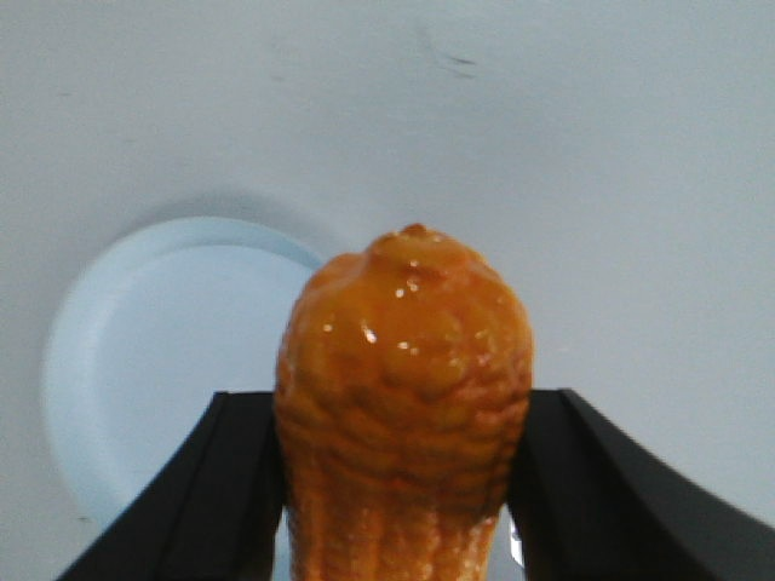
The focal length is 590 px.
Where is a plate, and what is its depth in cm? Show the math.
Location: (173, 320)
Edges: (49, 435), (288, 238)
Size in the image = sqrt((288 - 49)**2 + (435 - 238)**2) = 310 px
True size ~ 16.0 cm
Depth = focal length * true size / size in the image = 590 * 16.0 / 310 = 30.5 cm
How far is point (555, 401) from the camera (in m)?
0.109
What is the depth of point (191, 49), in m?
0.299
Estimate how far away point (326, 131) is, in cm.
29.2
